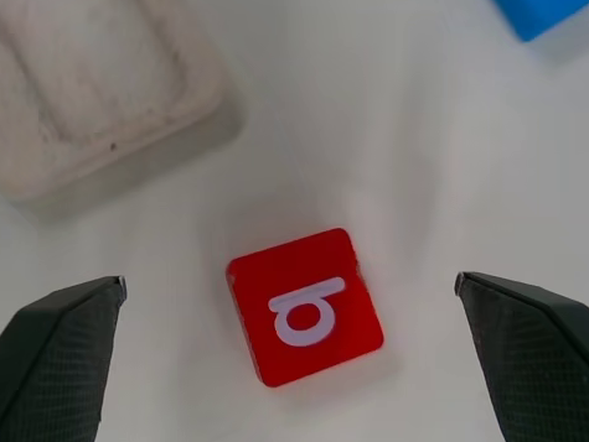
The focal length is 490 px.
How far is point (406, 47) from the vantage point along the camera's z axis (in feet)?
0.493

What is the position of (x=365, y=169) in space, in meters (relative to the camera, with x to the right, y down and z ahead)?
(0.019, -0.014, 0.138)

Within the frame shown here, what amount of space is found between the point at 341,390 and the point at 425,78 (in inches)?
3.69

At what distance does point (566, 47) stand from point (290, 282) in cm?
11.9

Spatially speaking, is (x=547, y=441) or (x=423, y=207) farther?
(x=423, y=207)

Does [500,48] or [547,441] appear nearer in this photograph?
[547,441]

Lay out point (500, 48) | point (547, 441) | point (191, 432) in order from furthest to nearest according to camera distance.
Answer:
point (500, 48)
point (191, 432)
point (547, 441)

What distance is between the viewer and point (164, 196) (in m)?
0.125

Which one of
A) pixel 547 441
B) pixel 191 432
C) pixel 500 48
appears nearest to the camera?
pixel 547 441

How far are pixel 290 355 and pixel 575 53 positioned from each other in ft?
0.435

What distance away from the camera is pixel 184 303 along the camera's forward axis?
0.121 metres

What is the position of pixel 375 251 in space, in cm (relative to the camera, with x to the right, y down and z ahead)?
(2.1, 0.8, 13.2)

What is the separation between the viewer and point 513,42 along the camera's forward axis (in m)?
0.159

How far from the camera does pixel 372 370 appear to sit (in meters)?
0.125

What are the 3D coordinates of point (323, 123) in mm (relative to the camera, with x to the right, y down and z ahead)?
(8, -27, 138)

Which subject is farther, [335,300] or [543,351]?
[335,300]

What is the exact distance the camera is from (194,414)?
0.375 feet

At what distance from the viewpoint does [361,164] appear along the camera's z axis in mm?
138

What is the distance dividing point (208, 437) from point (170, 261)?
44mm

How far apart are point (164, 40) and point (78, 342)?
85 millimetres

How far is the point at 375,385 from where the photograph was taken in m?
0.124

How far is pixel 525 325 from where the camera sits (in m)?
0.080
